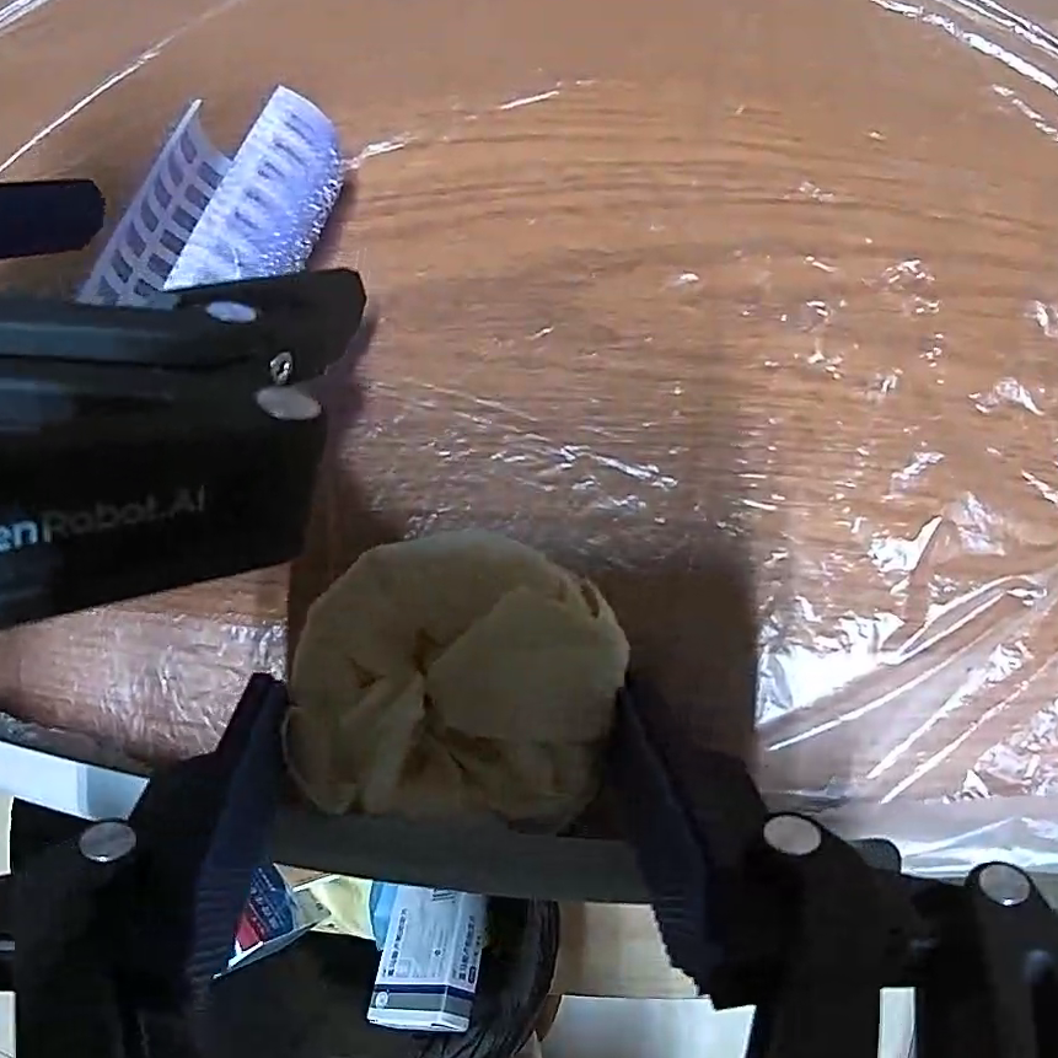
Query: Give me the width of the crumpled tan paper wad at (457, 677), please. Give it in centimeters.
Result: 5 centimeters.
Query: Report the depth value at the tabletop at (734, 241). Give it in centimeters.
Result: 15 centimeters.
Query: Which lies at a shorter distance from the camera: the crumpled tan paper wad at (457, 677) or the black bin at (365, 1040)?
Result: The crumpled tan paper wad.
